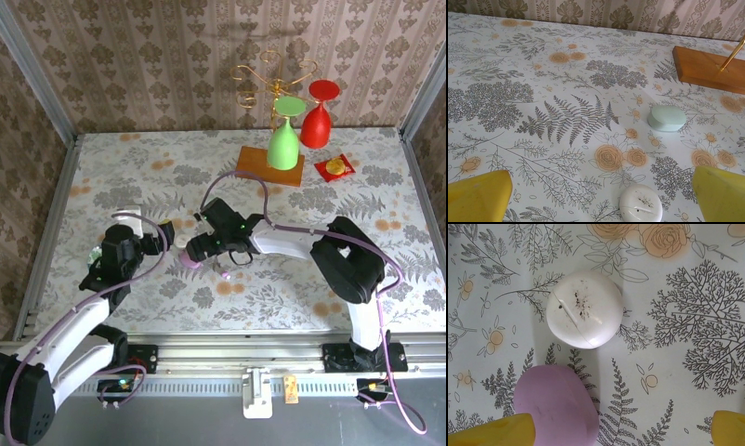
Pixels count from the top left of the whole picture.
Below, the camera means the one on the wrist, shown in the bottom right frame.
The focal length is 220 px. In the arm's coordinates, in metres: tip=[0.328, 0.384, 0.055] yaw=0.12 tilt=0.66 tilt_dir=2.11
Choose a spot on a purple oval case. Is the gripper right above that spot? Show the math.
Purple oval case: pixel (556, 420)
Spot straight below the gripper: (641, 409)
Gap right in the picture ~ -0.042 m
Gap up in the picture ~ -0.004 m
Picture right, in the arm's axes = (cos(yaw), sin(yaw)) = (cos(0.12), sin(0.12)) = (0.993, 0.120)
Picture up, in the arm's axes = (-sin(yaw), cos(yaw)) = (-0.120, 0.993)
Move = gap right * picture right + gap up * picture up = -0.042 * (0.993, 0.120) + (-0.004) * (-0.120, 0.993) = (-0.041, -0.009) m
New position = tip + move = (0.328, 0.384) + (-0.041, -0.009) = (0.287, 0.375) m
Length of the move = sqrt((-0.041)**2 + (-0.009)**2) = 0.042 m
Lined up (within 0.02 m)? 0.042 >= 0.02, so no
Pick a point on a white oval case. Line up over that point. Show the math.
White oval case: pixel (584, 308)
Spot straight below the gripper: (641, 409)
Gap right in the picture ~ -0.026 m
Gap up in the picture ~ 0.059 m
Picture right, in the arm's axes = (cos(yaw), sin(yaw)) = (cos(0.12), sin(0.12)) = (0.993, 0.120)
Picture up, in the arm's axes = (-sin(yaw), cos(yaw)) = (-0.120, 0.993)
Move = gap right * picture right + gap up * picture up = -0.026 * (0.993, 0.120) + 0.059 * (-0.120, 0.993) = (-0.033, 0.055) m
New position = tip + move = (0.328, 0.384) + (-0.033, 0.055) = (0.295, 0.439) m
Length of the move = sqrt((-0.033)**2 + 0.055**2) = 0.064 m
Lined up before moving (within 0.02 m)? 0.064 >= 0.02, so no
